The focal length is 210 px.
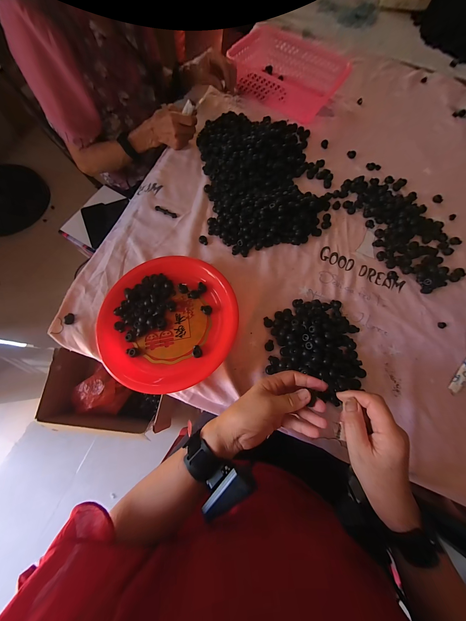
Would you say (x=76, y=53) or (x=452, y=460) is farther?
(x=76, y=53)

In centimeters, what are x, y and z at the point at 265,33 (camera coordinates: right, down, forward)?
(9.3, -78.6, 60.5)

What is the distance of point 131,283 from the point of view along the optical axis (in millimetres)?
430

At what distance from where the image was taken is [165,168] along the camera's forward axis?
1.777 feet

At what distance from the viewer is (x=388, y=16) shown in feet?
2.440

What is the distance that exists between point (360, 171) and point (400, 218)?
0.557ft

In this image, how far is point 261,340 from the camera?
0.431 m

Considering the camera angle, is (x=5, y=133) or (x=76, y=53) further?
(x=5, y=133)

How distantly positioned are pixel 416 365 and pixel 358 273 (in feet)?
0.714

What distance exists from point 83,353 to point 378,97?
1.051 meters

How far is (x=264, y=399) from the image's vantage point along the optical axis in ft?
0.918

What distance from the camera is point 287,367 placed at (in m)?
0.407

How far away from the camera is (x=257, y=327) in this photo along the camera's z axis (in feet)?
1.441

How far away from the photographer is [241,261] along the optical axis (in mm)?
478

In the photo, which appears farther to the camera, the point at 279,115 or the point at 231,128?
the point at 279,115

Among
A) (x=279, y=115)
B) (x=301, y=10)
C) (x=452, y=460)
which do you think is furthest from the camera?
(x=301, y=10)

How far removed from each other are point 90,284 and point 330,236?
542 millimetres

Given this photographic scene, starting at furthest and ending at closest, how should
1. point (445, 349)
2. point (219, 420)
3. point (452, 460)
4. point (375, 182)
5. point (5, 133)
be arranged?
point (5, 133) → point (375, 182) → point (445, 349) → point (452, 460) → point (219, 420)

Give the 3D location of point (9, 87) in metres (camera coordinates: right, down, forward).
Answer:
(-0.936, -0.934, 0.892)

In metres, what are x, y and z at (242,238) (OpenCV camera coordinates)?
(0.022, -0.159, 0.474)

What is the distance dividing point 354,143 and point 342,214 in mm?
248

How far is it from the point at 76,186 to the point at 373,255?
141.2 cm

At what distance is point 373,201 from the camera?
519mm
